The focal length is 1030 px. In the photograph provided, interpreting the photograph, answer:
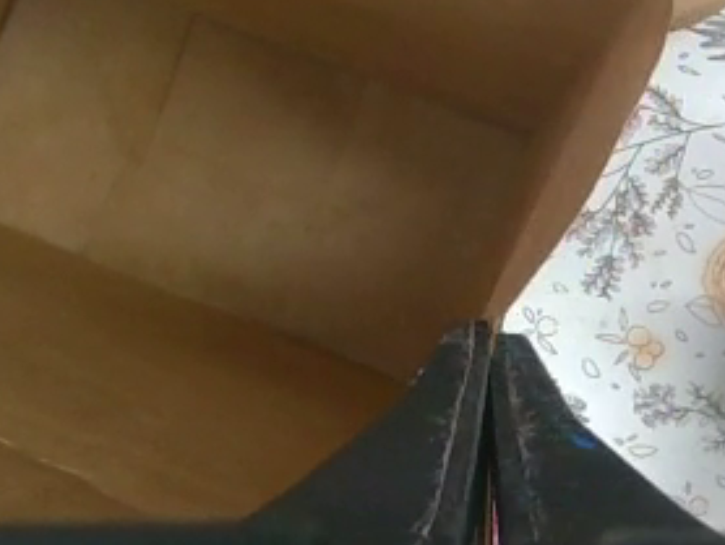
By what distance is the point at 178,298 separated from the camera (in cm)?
39.1

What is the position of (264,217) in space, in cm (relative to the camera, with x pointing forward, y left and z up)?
(39.5, 3.6, 2.1)

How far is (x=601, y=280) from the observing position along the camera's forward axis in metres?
0.40

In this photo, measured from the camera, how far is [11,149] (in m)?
0.40

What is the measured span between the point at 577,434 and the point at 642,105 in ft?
1.06

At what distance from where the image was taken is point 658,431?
39.9cm

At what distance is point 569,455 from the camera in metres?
0.09

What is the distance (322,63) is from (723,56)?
0.526 ft

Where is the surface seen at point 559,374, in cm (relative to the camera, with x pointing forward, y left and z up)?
(40.1, -7.8, -4.0)

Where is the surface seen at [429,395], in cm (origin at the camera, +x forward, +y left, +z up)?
(11.4, -0.8, -1.3)

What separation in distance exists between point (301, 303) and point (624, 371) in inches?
5.10

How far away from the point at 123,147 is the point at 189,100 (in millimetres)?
30

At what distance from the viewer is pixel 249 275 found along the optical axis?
0.40 meters

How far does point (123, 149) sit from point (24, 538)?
376mm

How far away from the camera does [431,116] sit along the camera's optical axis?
385 millimetres

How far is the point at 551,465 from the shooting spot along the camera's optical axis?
0.09 m

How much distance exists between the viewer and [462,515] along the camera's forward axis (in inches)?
3.32
